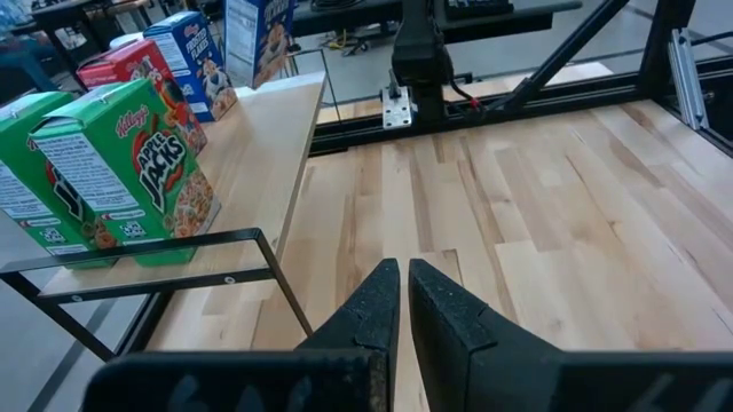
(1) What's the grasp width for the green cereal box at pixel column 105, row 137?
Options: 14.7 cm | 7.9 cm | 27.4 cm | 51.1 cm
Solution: 7.9 cm
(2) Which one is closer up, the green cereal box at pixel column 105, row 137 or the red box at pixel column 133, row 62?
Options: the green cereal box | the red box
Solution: the green cereal box
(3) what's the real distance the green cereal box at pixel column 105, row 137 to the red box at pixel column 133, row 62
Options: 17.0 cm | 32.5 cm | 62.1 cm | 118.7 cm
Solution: 17.0 cm
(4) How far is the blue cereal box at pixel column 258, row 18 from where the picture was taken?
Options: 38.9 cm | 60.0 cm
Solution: 38.9 cm
